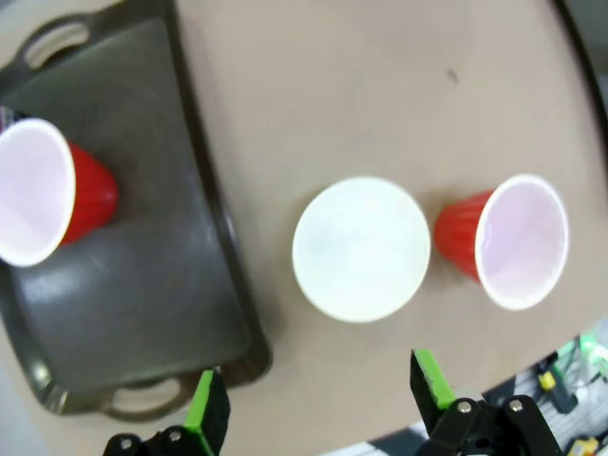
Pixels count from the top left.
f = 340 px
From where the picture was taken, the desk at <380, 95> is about 30.7 cm away.
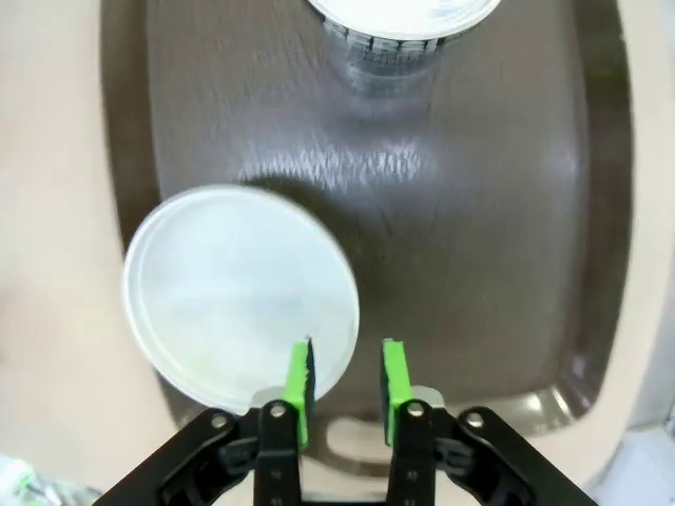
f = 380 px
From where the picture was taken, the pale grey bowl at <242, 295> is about 21.0 cm away.
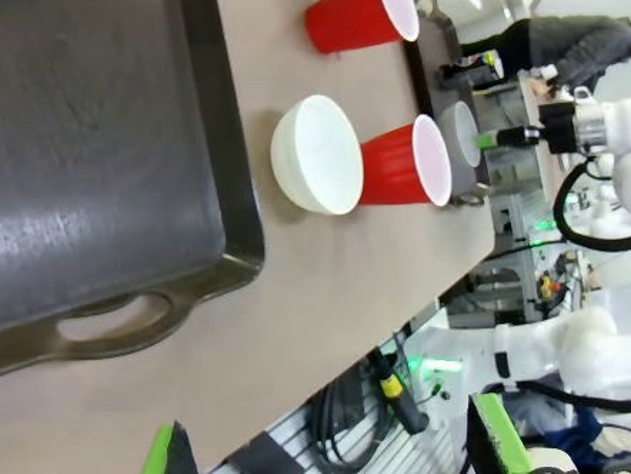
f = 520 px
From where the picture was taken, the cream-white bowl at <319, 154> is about 47.1 cm away.
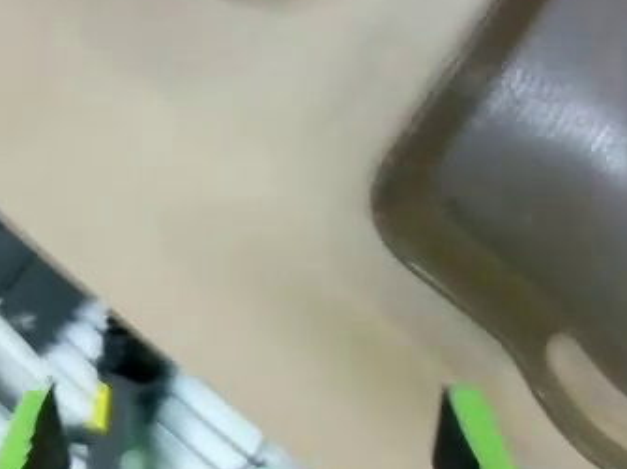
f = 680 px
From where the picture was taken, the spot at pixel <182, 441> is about 53.0 cm away.
